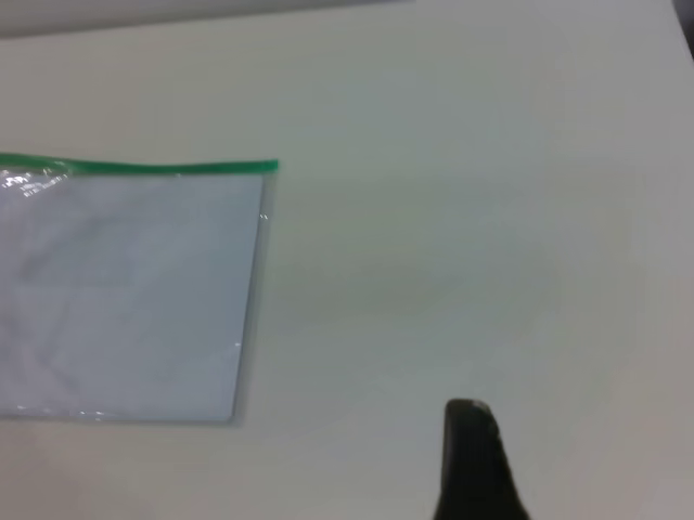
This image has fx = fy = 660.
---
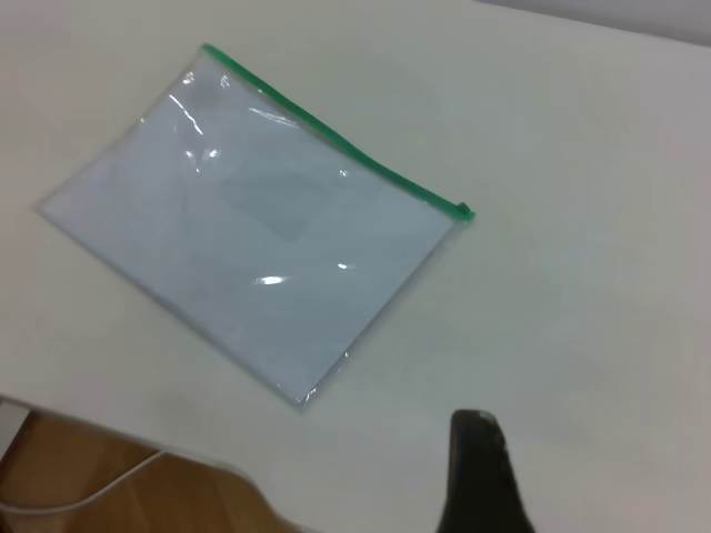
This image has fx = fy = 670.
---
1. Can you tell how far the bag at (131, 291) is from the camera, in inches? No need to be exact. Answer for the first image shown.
21 in
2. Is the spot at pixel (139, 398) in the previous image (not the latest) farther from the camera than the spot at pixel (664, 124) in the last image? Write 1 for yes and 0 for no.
0
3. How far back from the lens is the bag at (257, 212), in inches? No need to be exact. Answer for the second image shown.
24 in
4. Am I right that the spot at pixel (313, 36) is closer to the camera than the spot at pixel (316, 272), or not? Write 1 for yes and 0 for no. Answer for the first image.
0
